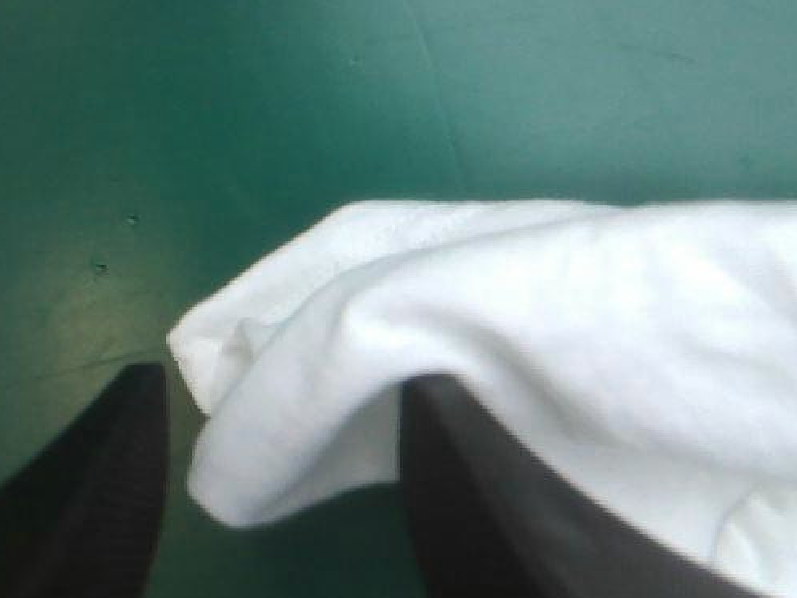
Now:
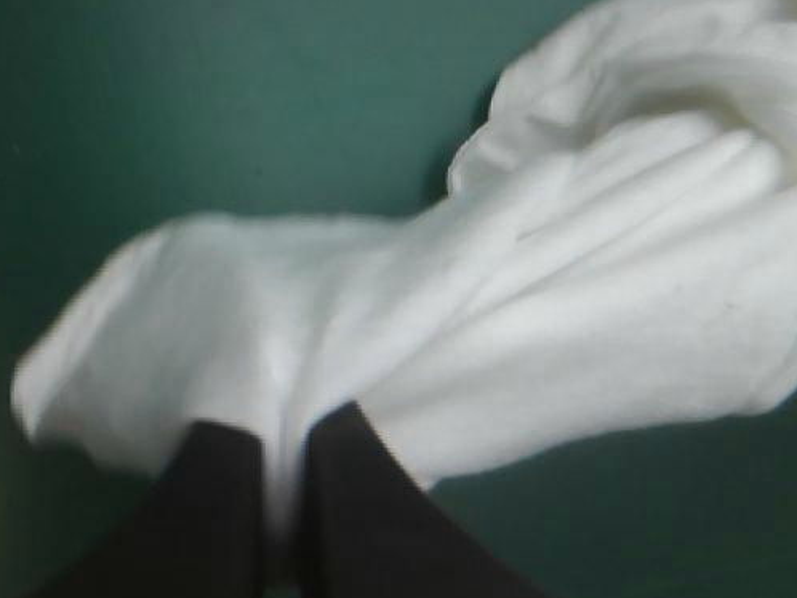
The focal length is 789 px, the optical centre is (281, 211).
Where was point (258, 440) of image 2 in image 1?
on the gripper
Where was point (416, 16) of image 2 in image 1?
out of view
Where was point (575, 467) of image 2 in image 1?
out of view
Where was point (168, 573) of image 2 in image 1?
on the gripper
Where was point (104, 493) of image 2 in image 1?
out of view
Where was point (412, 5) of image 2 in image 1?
out of view
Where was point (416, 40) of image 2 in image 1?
out of view
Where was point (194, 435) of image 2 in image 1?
on the gripper
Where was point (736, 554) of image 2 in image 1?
out of view
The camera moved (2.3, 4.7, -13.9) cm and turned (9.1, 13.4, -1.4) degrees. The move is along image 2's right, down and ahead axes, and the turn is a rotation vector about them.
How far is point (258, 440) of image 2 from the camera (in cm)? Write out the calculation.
Match in image 1: it moves with the camera, so can't triangulate
Depth ~ 9.3 cm
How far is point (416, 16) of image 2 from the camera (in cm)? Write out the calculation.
Match in image 1: out of view, so can't triangulate
Depth ~ 30.7 cm
